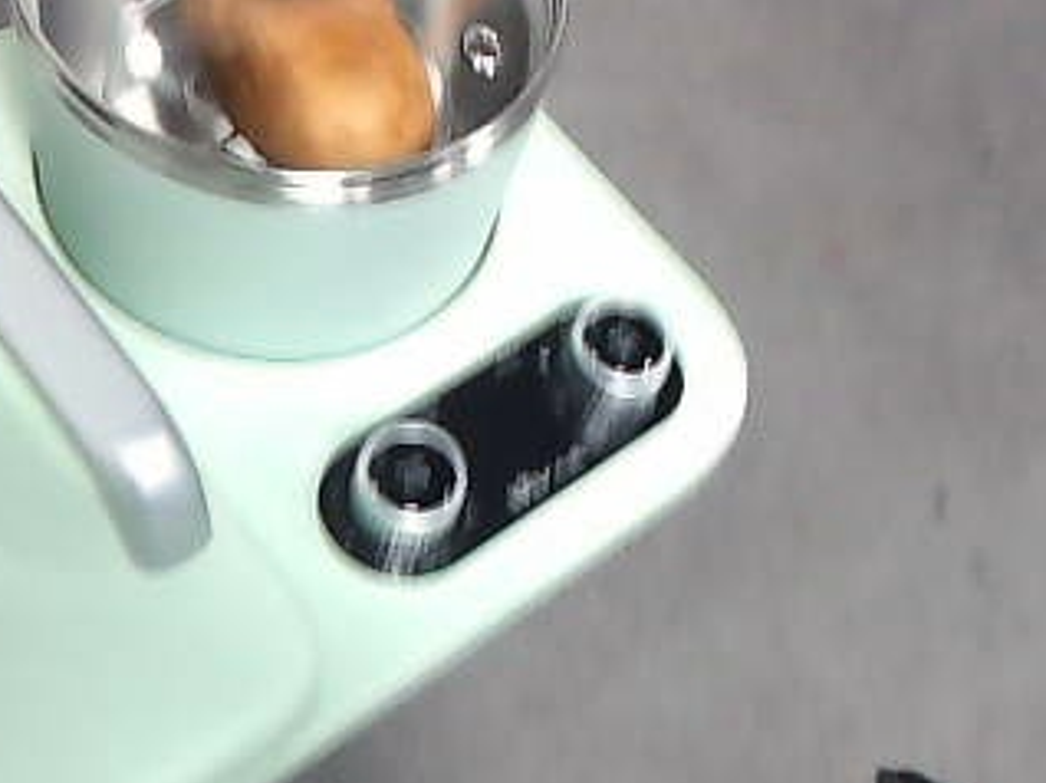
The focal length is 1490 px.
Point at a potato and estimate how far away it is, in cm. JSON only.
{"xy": [317, 64], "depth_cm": 41.3}
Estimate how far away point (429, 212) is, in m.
0.41
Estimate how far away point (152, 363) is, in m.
0.46
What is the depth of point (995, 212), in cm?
60.8
